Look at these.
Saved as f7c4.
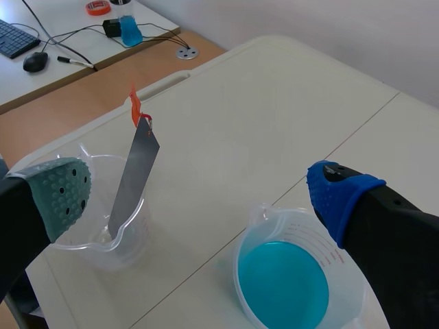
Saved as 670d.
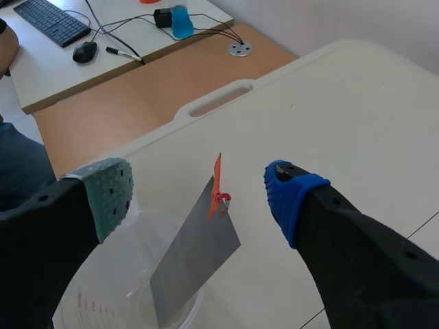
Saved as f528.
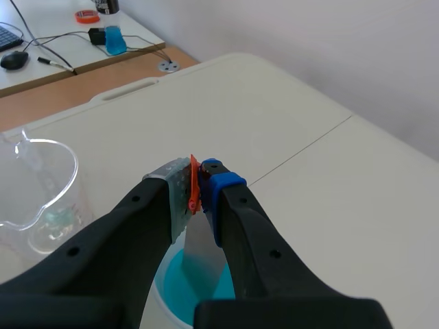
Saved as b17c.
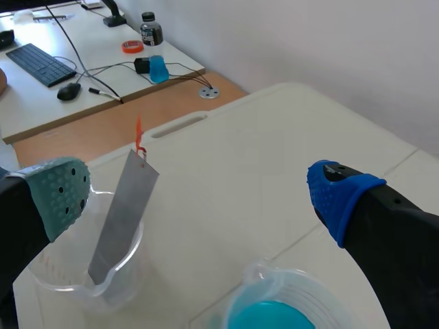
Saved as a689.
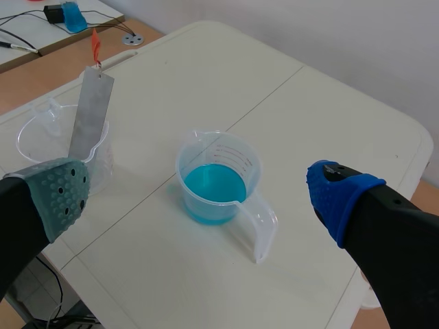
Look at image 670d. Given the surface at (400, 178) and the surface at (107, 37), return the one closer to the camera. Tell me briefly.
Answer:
Should be the surface at (400, 178).
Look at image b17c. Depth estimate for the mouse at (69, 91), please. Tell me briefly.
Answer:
Estimated at 0.887 m.
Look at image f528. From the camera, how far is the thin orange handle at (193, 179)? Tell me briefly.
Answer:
0.124 m or so.
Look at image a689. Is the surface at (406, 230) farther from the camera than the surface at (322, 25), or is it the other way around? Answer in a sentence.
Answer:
I think the surface at (322, 25).
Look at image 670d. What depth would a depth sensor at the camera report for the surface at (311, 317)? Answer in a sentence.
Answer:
It's 0.221 m away.
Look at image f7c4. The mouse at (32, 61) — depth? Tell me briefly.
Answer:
Somewhere near 0.815 m.
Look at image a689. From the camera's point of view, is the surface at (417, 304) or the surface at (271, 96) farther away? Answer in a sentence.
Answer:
My answer is the surface at (271, 96).
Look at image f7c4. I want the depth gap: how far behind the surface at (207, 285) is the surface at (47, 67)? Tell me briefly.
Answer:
0.575 m farther.
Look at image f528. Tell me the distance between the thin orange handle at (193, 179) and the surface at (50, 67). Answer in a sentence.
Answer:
It's about 0.942 m.
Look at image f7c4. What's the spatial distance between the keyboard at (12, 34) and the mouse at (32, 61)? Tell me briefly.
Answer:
Approximately 0.231 m.
